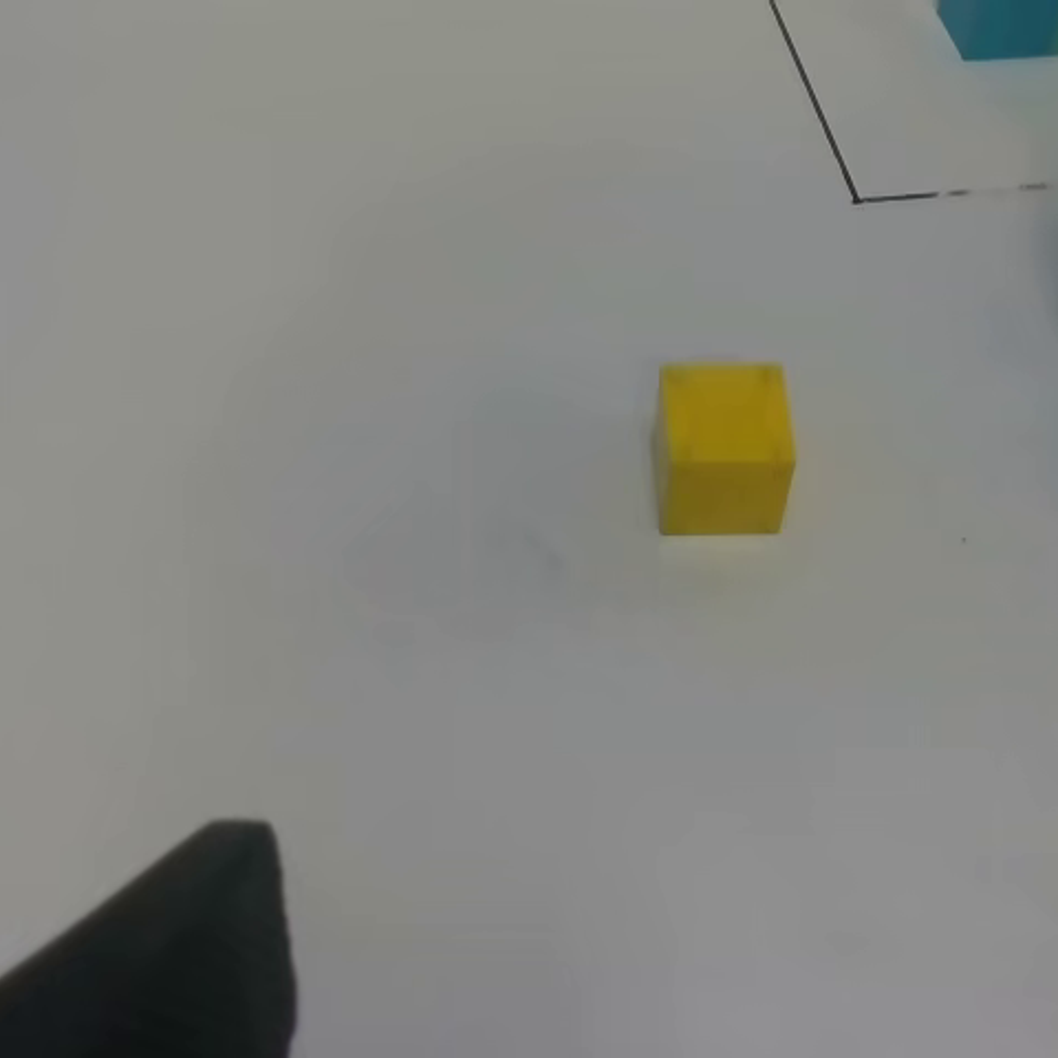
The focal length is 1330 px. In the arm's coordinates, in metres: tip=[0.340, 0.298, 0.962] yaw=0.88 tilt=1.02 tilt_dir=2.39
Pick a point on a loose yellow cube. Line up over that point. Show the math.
Loose yellow cube: at (726, 448)
Going straight down, the gripper lands: below the picture
Error right in the picture ≈ 0.023 m
Error up in the picture ≈ 0.212 m
Picture right, in the arm's axes = (cos(yaw), sin(yaw)) = (cos(0.88), sin(0.88)) = (0.637, 0.771)
Picture up, in the arm's axes = (-sin(yaw), cos(yaw)) = (-0.771, 0.637)
Move = error right × picture right + error up × picture up = 0.023 × (0.637, 0.771) + 0.212 × (-0.771, 0.637) = (-0.149, 0.153) m
New position = tip + move = (0.340, 0.298) + (-0.149, 0.153) = (0.191, 0.451) m
Length of the move = √((-0.149)² + 0.153²) = 0.214 m
Already lined up (within 0.02 m)? 0.214 ≥ 0.02, so no
